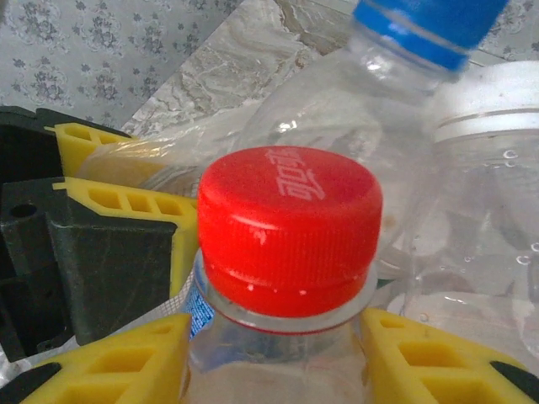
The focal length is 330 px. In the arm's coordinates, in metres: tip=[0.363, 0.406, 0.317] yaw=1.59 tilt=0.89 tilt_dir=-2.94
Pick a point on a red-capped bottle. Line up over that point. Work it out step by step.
Red-capped bottle: pixel (286, 228)
Going straight down, the gripper lands at: (274, 326)
Offset right in the picture: about 0.012 m
Offset up in the picture: about 0.015 m
Picture right, in the arm's axes = (cos(yaw), sin(yaw)) = (cos(1.59), sin(1.59)) = (-0.019, 1.000)
Picture up, in the arm's axes = (-sin(yaw), cos(yaw)) = (-1.000, -0.019)
Move = offset right * picture right + offset up * picture up = 0.012 * (-0.019, 1.000) + 0.015 * (-1.000, -0.019) = (-0.015, 0.012) m
Target = tip + move = (0.363, 0.406) + (-0.015, 0.012) = (0.348, 0.418) m
Distance to move = sqrt((-0.015)^2 + 0.012^2) = 0.019 m
Lined up before moving (within 0.02 m)? 0.019 < 0.02, so yes
